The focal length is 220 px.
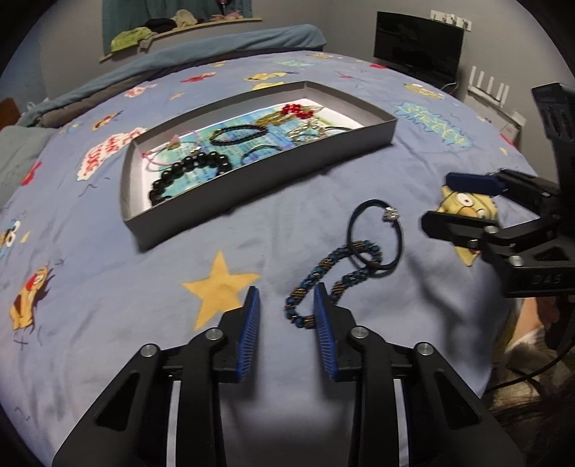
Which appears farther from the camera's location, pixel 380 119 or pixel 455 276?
pixel 380 119

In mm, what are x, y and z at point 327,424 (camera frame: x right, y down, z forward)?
(23, 106, 90)

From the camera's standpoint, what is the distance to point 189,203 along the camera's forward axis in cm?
15.0

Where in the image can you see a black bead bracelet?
[191,169]

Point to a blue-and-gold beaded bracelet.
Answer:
[338,284]

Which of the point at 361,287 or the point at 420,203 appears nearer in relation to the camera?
the point at 361,287

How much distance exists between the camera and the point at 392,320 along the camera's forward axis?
4.93 inches

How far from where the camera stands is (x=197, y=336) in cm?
7.4

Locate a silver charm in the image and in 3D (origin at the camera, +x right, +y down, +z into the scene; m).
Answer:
(391, 214), at (0.081, -0.018, 0.158)

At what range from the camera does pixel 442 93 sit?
48.9 cm

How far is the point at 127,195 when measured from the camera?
16.4 cm

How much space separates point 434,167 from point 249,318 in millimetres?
239

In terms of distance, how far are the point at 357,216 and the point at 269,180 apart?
7.5cm

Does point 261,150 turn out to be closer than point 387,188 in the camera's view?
No

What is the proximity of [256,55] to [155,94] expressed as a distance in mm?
610

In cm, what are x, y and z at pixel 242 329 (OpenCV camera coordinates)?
(-1.9, 3.8, 8.4)

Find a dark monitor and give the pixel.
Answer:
[417, 47]

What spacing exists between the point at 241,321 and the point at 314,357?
0.185 feet

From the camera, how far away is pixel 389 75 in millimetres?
556

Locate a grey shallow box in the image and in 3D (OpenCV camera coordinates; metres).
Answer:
(272, 184), at (-0.012, -0.044, 0.182)

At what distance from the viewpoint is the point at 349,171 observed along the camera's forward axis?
0.195 m

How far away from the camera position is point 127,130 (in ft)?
1.077
